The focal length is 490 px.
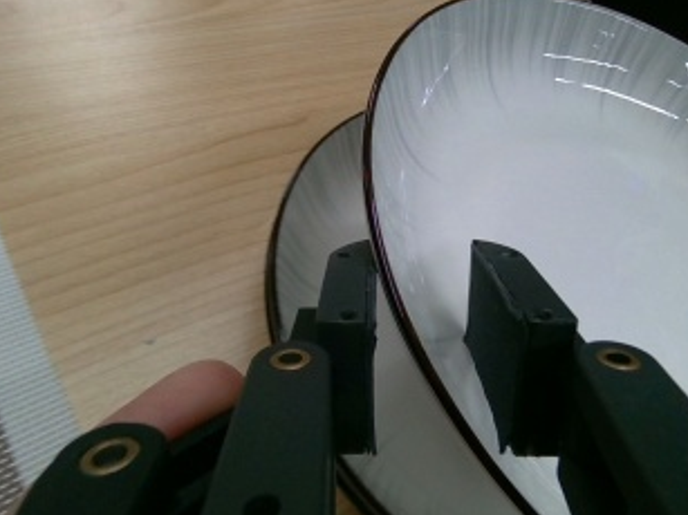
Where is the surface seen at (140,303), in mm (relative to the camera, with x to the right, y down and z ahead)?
(-64, 15, 159)

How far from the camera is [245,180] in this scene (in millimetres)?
199

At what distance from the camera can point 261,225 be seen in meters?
0.189

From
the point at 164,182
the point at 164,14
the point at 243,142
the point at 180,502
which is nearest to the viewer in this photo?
the point at 180,502

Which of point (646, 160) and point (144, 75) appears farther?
point (144, 75)

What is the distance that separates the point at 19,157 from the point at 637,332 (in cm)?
21.5

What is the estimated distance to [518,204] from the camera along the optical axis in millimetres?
154

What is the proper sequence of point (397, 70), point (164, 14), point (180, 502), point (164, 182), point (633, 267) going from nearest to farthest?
1. point (180, 502)
2. point (397, 70)
3. point (633, 267)
4. point (164, 182)
5. point (164, 14)

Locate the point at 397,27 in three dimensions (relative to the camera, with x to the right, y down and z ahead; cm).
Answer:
(3.4, -14.2, 29.7)

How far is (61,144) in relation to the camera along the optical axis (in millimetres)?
185

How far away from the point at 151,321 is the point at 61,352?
25mm

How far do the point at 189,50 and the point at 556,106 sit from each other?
16.7 centimetres

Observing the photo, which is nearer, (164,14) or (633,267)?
(633,267)

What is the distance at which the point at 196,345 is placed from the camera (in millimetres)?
156

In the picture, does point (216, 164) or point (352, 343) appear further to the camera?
point (216, 164)

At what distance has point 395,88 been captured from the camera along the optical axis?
12.6 cm

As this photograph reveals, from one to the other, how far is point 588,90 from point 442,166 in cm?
7.9

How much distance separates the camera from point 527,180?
0.524ft

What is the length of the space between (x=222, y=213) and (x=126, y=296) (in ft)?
0.152

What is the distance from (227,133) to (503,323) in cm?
16.4

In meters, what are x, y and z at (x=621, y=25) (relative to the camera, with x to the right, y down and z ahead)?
(0.102, -0.085, 0.170)

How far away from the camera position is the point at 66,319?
151mm

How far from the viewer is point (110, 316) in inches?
6.09
